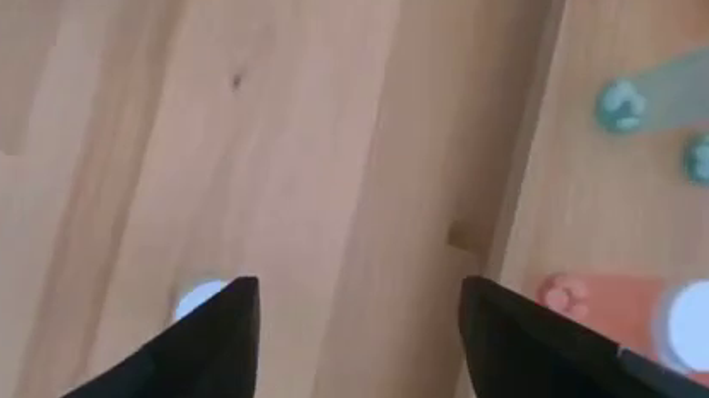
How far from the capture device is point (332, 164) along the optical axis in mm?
249

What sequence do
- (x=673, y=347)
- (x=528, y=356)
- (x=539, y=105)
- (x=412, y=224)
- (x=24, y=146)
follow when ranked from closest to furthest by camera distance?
(x=528, y=356) → (x=673, y=347) → (x=24, y=146) → (x=539, y=105) → (x=412, y=224)

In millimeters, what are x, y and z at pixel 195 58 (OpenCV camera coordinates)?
(-68, -60, 233)

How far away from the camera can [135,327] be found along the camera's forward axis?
0.218 meters

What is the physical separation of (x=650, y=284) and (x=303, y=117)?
14.6cm

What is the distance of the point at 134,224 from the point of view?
0.723ft

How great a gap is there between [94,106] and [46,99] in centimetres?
1.9

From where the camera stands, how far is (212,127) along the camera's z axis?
234 millimetres

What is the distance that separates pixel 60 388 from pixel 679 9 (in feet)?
1.004

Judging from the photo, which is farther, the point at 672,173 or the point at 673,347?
the point at 672,173

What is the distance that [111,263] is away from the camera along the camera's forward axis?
217 mm

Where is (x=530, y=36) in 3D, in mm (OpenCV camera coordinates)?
(86, -80, 287)

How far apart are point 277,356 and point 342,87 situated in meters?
0.122

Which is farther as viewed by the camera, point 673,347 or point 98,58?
point 98,58

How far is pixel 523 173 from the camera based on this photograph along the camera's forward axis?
230mm

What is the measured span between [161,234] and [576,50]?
0.615 feet

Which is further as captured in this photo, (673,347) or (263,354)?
(263,354)

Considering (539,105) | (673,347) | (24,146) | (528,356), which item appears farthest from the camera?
(539,105)

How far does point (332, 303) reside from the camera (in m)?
0.245

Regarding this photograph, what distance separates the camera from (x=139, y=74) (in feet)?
0.740

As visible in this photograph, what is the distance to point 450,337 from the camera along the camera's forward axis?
0.263 meters

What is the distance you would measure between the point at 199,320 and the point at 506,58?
238mm

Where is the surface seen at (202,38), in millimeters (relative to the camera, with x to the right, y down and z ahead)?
(-65, -69, 235)
